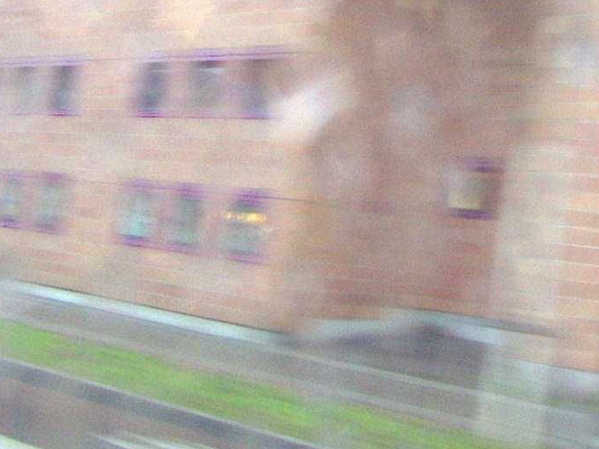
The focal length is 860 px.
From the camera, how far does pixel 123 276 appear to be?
1444 cm

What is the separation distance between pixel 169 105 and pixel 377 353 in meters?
5.08

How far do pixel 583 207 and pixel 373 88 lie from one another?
459 centimetres

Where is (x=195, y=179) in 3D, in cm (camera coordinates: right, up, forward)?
(-155, 64, 1351)

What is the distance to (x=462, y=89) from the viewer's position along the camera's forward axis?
14675 mm

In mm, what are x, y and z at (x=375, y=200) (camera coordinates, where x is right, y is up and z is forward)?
(1205, 361, 13496)

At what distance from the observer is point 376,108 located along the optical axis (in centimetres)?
1334

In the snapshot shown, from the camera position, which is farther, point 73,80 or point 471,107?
point 73,80

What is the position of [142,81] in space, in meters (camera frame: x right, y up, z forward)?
(-2.50, 2.24, 14.69)

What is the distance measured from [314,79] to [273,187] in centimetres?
156

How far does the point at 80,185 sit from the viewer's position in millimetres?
15347

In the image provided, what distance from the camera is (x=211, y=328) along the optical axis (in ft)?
42.7

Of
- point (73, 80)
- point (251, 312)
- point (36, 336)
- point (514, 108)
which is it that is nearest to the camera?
point (36, 336)

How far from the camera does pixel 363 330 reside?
13519 millimetres

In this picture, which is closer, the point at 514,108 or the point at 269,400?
the point at 269,400

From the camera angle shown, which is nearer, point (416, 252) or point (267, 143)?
point (267, 143)

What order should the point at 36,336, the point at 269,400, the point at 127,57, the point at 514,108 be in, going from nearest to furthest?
1. the point at 269,400
2. the point at 36,336
3. the point at 514,108
4. the point at 127,57

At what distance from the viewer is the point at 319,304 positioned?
41.5 feet

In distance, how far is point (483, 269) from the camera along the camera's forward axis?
1408 centimetres

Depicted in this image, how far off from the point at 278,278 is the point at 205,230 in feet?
5.42

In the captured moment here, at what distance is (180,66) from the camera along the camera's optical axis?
1396cm

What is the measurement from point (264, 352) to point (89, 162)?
531 cm

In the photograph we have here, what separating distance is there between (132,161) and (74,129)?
1.74m
